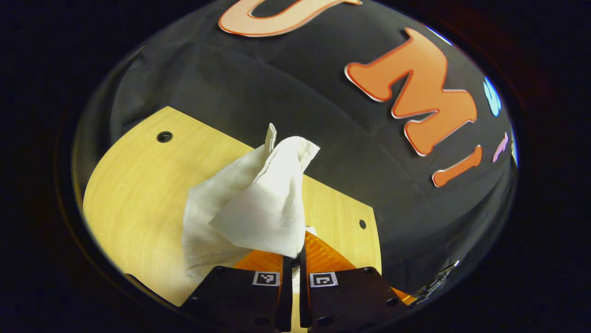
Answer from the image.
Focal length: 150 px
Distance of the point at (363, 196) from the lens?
60.2 cm.
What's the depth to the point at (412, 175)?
40.8 cm.
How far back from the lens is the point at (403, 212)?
62.4 cm.
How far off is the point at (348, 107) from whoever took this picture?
29.4 cm.
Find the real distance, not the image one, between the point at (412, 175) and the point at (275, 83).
55.0 cm.
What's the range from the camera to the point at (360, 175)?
47.6 cm.
